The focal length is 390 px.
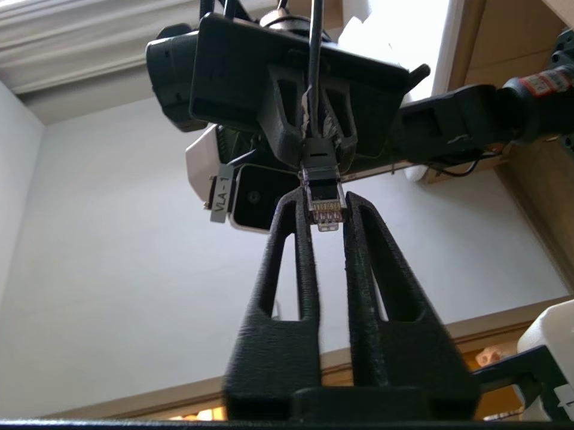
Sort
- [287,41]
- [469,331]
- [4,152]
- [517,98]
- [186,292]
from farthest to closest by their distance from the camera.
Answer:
[4,152] > [186,292] > [469,331] > [517,98] > [287,41]

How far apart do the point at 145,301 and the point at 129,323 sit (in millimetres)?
114

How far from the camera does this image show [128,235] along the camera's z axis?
2.019 metres

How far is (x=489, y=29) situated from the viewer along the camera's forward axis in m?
1.125

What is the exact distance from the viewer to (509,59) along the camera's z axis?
4.054ft

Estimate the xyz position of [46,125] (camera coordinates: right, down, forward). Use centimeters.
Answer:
(-165.0, -61.9, 266.1)

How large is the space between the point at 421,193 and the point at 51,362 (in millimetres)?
1880

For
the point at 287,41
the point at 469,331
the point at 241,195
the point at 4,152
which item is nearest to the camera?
the point at 287,41

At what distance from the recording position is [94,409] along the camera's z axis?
1.560m

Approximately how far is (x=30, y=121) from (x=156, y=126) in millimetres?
828

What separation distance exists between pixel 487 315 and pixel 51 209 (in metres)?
2.301

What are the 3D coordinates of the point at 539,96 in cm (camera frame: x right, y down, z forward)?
(29.3, -13.8, 43.8)

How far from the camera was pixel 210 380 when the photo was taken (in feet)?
5.081

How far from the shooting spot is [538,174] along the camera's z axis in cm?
162.9

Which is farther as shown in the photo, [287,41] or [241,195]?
[241,195]

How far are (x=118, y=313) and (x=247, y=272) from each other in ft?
2.050

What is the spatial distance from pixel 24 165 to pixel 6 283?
30.27 inches

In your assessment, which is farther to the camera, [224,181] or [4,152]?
[4,152]

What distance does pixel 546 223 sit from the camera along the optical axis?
1.666 m

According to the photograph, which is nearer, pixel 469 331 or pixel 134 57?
pixel 469 331

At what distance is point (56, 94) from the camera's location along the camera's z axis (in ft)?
8.299

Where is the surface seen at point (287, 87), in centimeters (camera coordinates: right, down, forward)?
(0.1, -6.6, 19.8)

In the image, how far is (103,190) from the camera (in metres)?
2.226
